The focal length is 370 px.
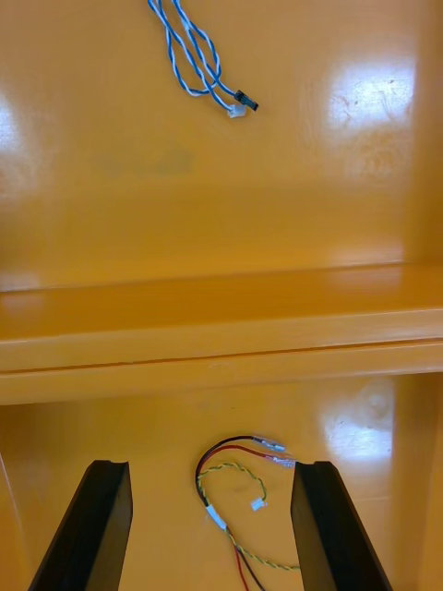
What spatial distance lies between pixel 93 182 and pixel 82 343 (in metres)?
0.092

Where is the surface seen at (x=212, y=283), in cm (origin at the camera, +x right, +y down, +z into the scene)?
(-0.1, -0.6, 20.5)

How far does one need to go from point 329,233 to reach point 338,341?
0.247ft

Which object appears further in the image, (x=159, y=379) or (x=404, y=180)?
(x=404, y=180)

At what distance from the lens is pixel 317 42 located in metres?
0.181

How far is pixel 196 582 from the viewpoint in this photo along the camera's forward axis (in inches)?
11.24

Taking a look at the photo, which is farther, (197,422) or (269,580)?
(269,580)

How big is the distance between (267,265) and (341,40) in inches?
4.72

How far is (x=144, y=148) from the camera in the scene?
192 mm

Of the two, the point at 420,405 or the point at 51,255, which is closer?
the point at 51,255

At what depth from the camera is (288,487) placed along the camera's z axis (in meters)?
0.262

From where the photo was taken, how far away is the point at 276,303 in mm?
174

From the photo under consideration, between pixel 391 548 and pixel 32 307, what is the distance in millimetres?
319

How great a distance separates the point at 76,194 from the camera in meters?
0.198

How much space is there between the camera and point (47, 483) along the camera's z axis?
0.253 m

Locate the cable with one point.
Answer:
(190, 60)

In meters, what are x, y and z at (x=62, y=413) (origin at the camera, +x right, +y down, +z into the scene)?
(-0.099, 0.077, 0.237)

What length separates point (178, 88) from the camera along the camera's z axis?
0.605 feet
